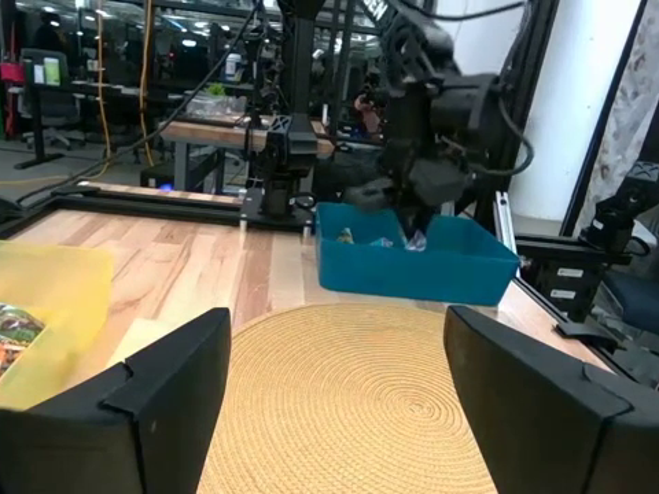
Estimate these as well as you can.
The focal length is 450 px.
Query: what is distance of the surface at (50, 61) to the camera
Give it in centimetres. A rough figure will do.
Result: The surface at (50, 61) sits about 338 cm away.
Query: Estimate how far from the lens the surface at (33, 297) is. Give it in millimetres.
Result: Around 425 mm.
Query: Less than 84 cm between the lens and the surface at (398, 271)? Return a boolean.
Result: true
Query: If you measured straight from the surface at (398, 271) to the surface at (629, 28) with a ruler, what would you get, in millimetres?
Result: 3365 mm or so.
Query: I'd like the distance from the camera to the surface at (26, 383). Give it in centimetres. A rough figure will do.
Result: About 27 cm.
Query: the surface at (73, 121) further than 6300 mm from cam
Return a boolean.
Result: false
